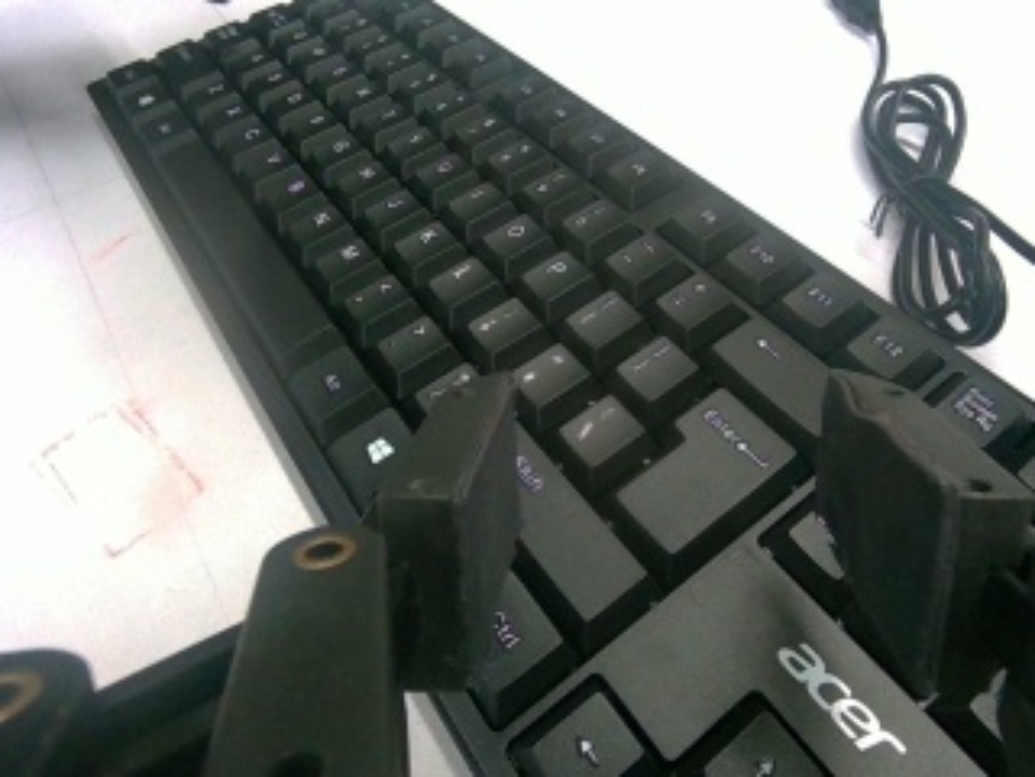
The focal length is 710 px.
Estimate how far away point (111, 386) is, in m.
0.188
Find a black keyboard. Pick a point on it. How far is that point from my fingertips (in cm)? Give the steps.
Where the fingertips would meet: at (662, 428), depth ~ 11.2 cm
Black keyboard: at (435, 231), depth ~ 18.6 cm
Ahead = object depth - fingertip depth = 18.6 - 11.2 = 7.4 cm
Right of the fingertips ~ -5.4 cm
Down from the fingertips ~ -4.8 cm
Straight-line distance = sqrt(ahead**2 + right**2 + down**2) = sqrt(7.4**2 + (-5.4)**2 + (-4.8)**2) = 10.3 cm
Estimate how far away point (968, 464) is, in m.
0.074
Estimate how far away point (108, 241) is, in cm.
22.6
